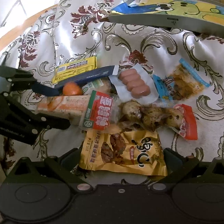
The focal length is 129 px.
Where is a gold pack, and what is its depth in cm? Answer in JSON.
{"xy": [125, 151], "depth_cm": 14.1}
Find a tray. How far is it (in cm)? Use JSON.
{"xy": [180, 22], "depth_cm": 18.2}
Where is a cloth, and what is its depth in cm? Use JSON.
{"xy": [223, 96], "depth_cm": 16.0}
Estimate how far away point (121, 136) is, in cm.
15.0
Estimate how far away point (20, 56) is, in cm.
24.5
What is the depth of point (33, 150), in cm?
16.3
